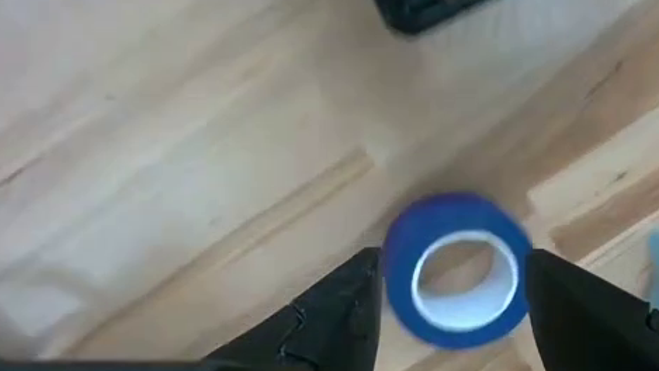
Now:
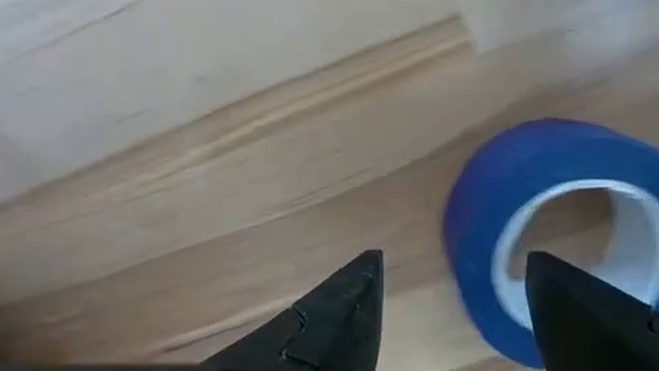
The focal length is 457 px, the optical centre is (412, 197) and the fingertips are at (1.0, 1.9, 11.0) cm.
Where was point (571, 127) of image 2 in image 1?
[445, 199]
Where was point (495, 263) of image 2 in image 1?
[413, 291]
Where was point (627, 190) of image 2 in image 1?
[484, 237]
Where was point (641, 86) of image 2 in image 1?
[484, 161]
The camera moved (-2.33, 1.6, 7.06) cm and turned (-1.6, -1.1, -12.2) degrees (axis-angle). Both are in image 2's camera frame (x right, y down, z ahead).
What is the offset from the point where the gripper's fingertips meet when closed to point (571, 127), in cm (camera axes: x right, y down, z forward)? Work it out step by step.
Same point in image 1: (445, 199)
Lens distortion: small
With the camera's turn undone = (445, 199) rotated by (1.6, 1.1, 12.2) degrees = (454, 194)
Shift in x = 454 - 571 = -117 px
Pixels from centre = 454 - 412 = 42 px
Depth = (focal length * move right - pixels from centre * move ahead) / shift = (457 * (-2.33) - 42 * 7.06) / (-117) = (-1064.81 - 296.52) / (-117) = -1361.33 / (-117) = 11.6 cm
Right of the camera = (x - centre x) * depth / focal length = (571 - 412) * 11.6 / 457 = 4.0 cm
Down from the camera = (y - centre y) * depth / focal length = (127 - 197) * 11.6 / 457 = -1.8 cm
From the fingertips = (right, down, depth) - fingertips = (4.0, -1.8, 11.6) - (1.0, 1.9, 11.0) = (3.0, -3.7, 0.6) cm
Would the fingertips close on that exact spot? no
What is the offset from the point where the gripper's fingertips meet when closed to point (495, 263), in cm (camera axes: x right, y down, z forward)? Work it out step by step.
Same point in image 1: (413, 291)
Lens distortion: small
With the camera's turn undone = (413, 291) rotated by (1.6, 1.1, 12.2) degrees = (403, 277)
Shift in x = 403 - 495 = -92 px
Pixels from centre = 403 - 412 = -9 px
Depth = (focal length * move right - pixels from centre * move ahead) / shift = (457 * (-2.33) - (-9) * 7.06) / (-92) = (-1064.81 - (-63.54)) / (-92) = -1001.27 / (-92) = 10.9 cm
Right of the camera = (x - centre x) * depth / focal length = (495 - 412) * 10.9 / 457 = 2.0 cm
Down from the camera = (y - centre y) * depth / focal length = (263 - 197) * 10.9 / 457 = 1.6 cm
From the fingertips = (right, down, depth) - fingertips = (2.0, 1.6, 10.9) - (1.0, 1.9, 11.0) = (1.0, -0.3, -0.1) cm
Would the fingertips close on that exact spot? yes
